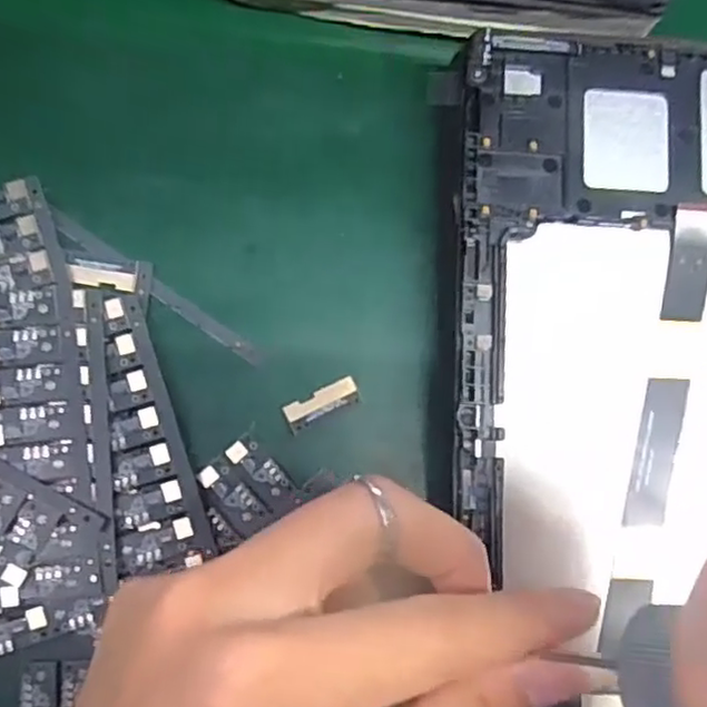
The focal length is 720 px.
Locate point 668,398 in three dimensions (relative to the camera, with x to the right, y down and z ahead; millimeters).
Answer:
(97, 15, 226)

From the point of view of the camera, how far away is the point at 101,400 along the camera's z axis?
0.222 meters

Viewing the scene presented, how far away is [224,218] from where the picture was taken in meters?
0.248

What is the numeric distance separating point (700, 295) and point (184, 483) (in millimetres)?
174

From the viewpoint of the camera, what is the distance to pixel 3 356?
0.219 metres

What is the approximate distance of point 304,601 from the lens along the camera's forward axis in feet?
0.507

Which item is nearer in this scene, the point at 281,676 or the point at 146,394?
the point at 281,676

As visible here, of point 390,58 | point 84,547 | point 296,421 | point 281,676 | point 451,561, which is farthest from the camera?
point 390,58

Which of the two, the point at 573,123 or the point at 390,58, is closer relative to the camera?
the point at 573,123

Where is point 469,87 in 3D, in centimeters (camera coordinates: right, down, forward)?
(3.6, -8.2, 23.8)

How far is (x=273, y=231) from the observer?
24.9cm

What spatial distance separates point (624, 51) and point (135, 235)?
0.169m

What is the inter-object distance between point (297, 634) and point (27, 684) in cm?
12.2

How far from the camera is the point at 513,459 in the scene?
21.5 centimetres

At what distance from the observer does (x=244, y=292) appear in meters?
0.243

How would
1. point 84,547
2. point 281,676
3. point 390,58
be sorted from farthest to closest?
point 390,58, point 84,547, point 281,676

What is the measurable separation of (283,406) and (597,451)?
0.099 meters

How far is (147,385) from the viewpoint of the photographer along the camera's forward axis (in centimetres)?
22.7

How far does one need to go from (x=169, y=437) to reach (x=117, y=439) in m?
0.016

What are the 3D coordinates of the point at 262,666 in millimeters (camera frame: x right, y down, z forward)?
(-18, 60, 131)

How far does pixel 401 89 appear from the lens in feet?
0.860

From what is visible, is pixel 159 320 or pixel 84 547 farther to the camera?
pixel 159 320

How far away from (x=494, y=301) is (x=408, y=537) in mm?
87
